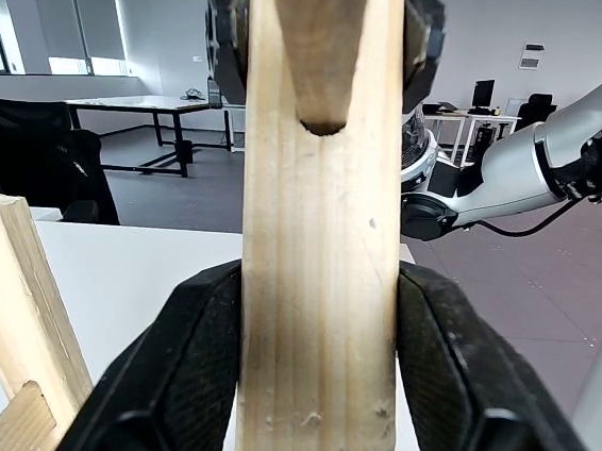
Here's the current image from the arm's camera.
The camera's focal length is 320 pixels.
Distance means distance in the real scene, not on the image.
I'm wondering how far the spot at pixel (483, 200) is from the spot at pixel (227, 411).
about 307 mm
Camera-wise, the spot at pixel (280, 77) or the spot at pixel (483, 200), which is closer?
the spot at pixel (280, 77)
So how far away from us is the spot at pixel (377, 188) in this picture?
about 81 mm
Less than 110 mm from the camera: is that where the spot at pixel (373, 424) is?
yes
